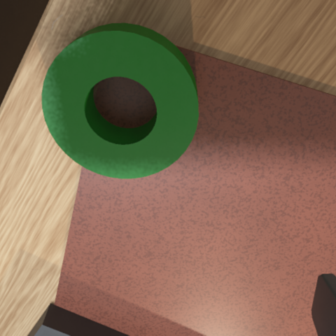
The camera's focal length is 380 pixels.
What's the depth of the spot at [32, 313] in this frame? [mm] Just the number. 268
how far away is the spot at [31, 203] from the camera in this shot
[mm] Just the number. 222
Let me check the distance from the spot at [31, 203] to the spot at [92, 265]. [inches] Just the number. 2
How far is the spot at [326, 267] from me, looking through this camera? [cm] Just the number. 24
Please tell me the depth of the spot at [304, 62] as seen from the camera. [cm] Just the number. 18
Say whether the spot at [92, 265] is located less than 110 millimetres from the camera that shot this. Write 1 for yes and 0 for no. 0
